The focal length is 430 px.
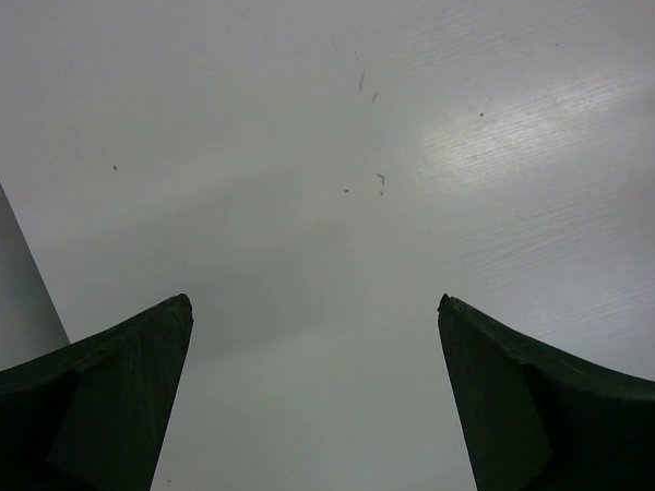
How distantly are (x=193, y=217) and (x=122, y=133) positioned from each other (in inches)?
3.88

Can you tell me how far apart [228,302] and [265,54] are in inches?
8.88

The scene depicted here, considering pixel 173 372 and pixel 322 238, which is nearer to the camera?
pixel 173 372

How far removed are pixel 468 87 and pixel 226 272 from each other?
0.269 m

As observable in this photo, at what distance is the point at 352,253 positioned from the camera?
0.389m

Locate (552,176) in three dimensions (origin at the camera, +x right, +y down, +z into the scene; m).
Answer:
(0.194, -0.060, 0.365)

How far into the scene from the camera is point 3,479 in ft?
0.218

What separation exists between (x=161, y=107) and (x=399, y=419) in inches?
14.36

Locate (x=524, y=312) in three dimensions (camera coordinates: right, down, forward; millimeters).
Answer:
(179, 61, 384)

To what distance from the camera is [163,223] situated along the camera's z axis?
0.398 metres

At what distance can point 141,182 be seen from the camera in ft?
1.294

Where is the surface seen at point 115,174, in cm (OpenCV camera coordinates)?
(-19.6, -6.6, 39.5)

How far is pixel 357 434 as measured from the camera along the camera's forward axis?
415mm

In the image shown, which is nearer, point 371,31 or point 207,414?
point 371,31

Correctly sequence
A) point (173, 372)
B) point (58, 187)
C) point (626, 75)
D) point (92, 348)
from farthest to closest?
point (58, 187)
point (626, 75)
point (173, 372)
point (92, 348)

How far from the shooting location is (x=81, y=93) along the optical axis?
38.7 centimetres

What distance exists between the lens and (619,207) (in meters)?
0.364

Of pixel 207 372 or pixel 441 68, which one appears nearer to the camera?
pixel 441 68

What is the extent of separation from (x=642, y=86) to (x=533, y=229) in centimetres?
14.4

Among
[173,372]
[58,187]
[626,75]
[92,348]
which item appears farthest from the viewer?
[58,187]

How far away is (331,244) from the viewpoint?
1.276ft

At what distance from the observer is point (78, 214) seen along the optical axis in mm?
404

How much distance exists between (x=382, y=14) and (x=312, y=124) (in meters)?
0.107
